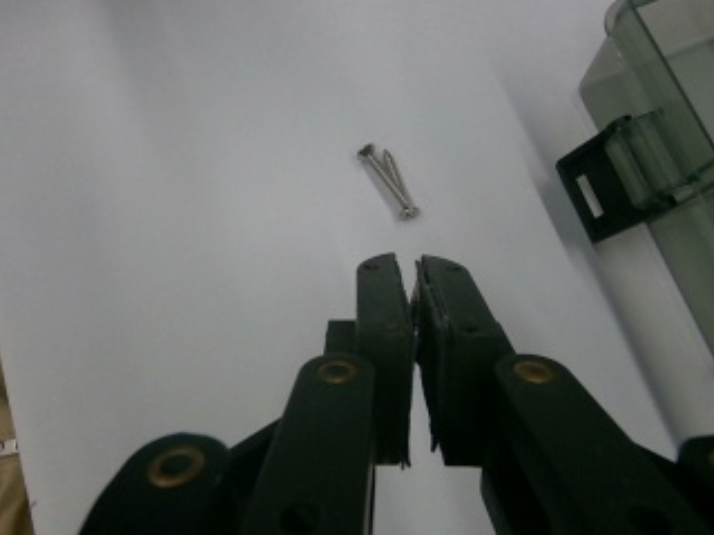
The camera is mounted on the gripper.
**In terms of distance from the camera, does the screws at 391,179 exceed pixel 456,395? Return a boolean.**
True

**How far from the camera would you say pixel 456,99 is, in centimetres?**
Roughly 16.1 cm

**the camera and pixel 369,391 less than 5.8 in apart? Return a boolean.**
True

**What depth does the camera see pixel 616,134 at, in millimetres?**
Roughly 124 mm

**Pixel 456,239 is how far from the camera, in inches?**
Roughly 6.0 in

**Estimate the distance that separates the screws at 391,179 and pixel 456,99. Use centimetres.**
Roughly 3.5 cm

